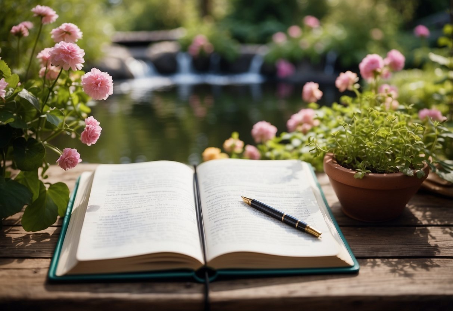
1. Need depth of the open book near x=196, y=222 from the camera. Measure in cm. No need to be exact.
93 centimetres
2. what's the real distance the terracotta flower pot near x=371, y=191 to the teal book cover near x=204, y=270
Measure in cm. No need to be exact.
31 centimetres
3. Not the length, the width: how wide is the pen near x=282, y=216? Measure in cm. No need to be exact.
1 centimetre
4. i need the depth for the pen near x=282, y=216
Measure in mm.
926 millimetres
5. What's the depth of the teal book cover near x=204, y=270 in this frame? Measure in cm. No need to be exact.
87 centimetres
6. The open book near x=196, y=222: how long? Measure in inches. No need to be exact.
16 inches
